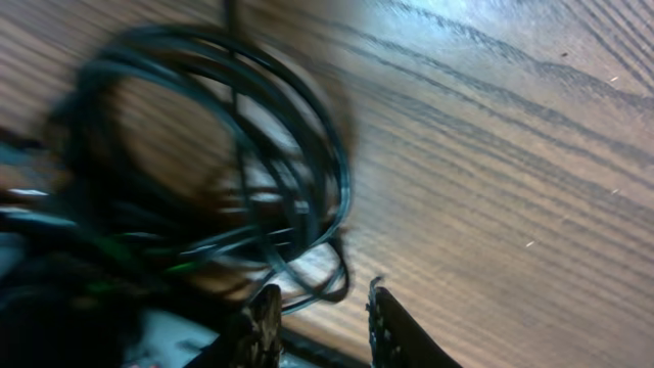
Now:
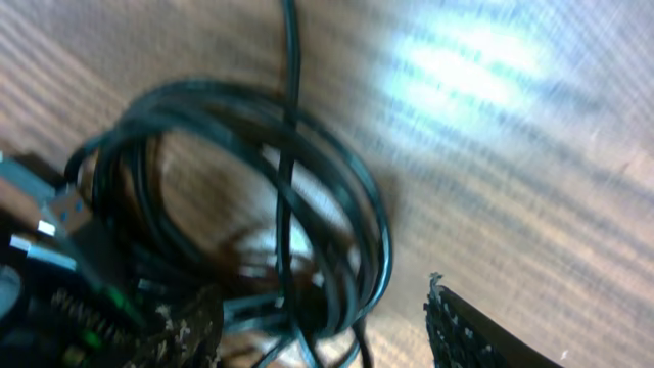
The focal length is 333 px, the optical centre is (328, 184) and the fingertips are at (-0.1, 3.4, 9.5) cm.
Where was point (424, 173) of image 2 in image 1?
[374, 87]
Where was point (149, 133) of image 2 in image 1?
[99, 87]
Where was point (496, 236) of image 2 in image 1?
[451, 142]
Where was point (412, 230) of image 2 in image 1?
[371, 147]
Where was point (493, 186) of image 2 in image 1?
[441, 92]
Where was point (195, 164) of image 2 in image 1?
[153, 113]
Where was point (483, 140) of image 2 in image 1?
[426, 45]
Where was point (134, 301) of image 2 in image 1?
[126, 248]
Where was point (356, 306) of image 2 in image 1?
[318, 222]
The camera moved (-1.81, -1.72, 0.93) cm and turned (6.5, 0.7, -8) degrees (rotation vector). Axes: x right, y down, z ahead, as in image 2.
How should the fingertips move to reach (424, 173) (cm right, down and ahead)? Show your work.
Same point in image 1: (374, 87)
Lens distortion: small
Without the rotation = (374, 87) rotated by (-6.5, -0.7, 8) degrees = (379, 134)
Disparity in x = 379 − 424 = -45 px
Pixels from centre = 379 − 328 = 51 px
Depth = (focal length × move right − pixels from centre × move ahead) ÷ disparity = (333 × (-1.81) − 51 × 0.93) ÷ (-45) = (-602.73 − 47.43) ÷ (-45) = -650.16 ÷ (-45) = 14.4 cm
Right of the camera = (x − centre x) × depth ÷ focal length = (424 − 328) × 14.4 ÷ 333 = 4.2 cm
Down from the camera = (y − centre y) × depth ÷ focal length = (173 − 184) × 14.4 ÷ 333 = -0.5 cm
From the fingertips = (right, down, depth) − fingertips = (4.2, -0.5, 14.4) − (-0.1, 3.4, 9.5) = (4.3, -3.9, 4.9) cm
Would closing now pinch that exact spot? no
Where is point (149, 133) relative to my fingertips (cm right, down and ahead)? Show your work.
Same point in image 1: (99, 87)
Lens distortion: small
Without the rotation = (99, 87) rotated by (-6.5, -0.7, 8) degrees = (113, 96)
Disparity in y = 96 − 133 = -37 px
Pixels from centre = 96 − 184 = -88 px
Depth = (focal length × move down − pixels from centre × move ahead) ÷ disparity = (333 × (-1.72) − (-88) × 0.93) ÷ (-37) = (-572.76 − (-81.84)) ÷ (-37) = -490.92 ÷ (-37) = 13.3 cm
Right of the camera = (x − centre x) × depth ÷ focal length = (149 − 328) × 13.3 ÷ 333 = -7.1 cm
Down from the camera = (y − centre y) × depth ÷ focal length = (133 − 184) × 13.3 ÷ 333 = -2.0 cm
From the fingertips = (right, down, depth) − fingertips = (-7.1, -2.0, 13.3) − (-0.1, 3.4, 9.5) = (-7.0, -5.4, 3.8) cm
Would closing now pinch that exact spot? no
